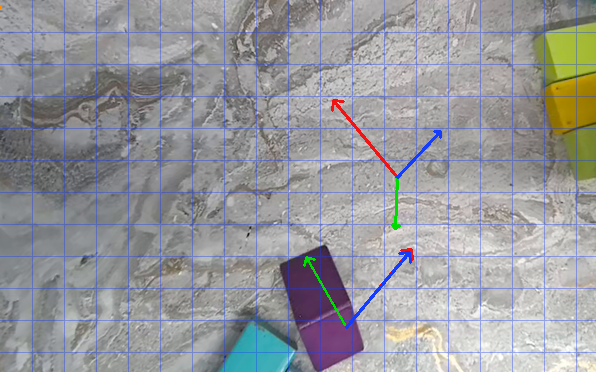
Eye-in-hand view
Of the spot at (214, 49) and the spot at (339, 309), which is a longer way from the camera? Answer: spot at (214, 49)
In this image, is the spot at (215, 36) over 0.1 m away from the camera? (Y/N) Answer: Y.
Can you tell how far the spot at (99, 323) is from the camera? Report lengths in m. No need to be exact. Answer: 0.26
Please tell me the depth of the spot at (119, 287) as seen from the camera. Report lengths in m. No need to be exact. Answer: 0.26
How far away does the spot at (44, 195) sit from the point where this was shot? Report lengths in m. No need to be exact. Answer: 0.27
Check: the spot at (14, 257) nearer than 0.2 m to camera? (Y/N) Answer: N.
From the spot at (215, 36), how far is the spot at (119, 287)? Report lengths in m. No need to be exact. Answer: 0.14
